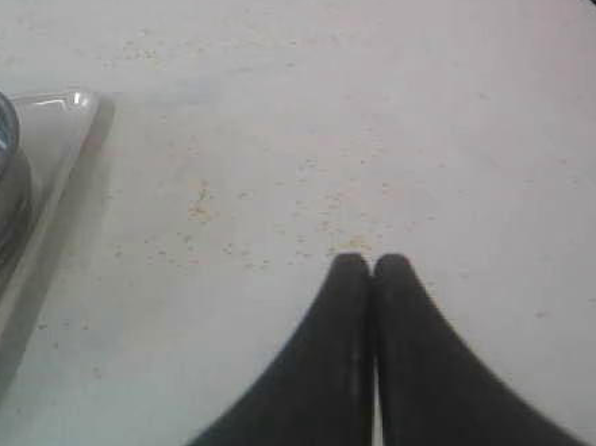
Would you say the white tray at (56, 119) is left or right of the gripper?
left
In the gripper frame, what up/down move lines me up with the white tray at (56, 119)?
down: 0.077 metres
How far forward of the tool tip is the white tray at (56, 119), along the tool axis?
0.324 metres
